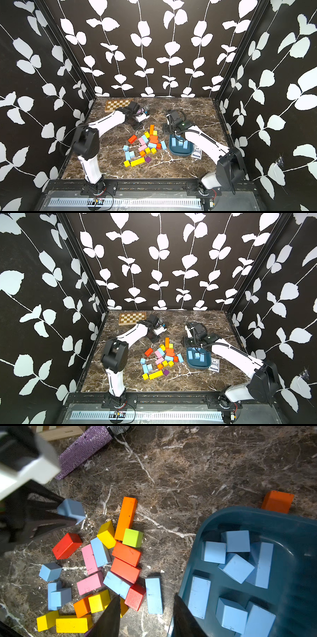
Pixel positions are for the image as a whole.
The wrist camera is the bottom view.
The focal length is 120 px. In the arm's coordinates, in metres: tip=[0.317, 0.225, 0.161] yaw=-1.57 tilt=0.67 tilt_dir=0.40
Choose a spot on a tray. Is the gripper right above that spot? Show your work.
Tray: pixel (253, 520)
Where the gripper would land: (168, 572)
Gap right in the picture ≈ 0.126 m
Gap up in the picture ≈ 0.080 m
Picture right, in the arm's axes = (cos(yaw), sin(yaw)) = (cos(-1.57), sin(-1.57)) = (0.001, -1.000)
Picture up, in the arm's axes = (-sin(yaw), cos(yaw)) = (1.000, 0.001)
Move = gap right × picture right + gap up × picture up = 0.126 × (0.001, -1.000) + 0.080 × (1.000, 0.001) = (0.080, -0.126) m
Goal = tip + move = (0.317, 0.225) + (0.080, -0.126) = (0.397, 0.099) m
Distance to move = √(0.080² + (-0.126)²) = 0.149 m
Lined up (within 0.02 m)? 0.149 ≥ 0.02, so no
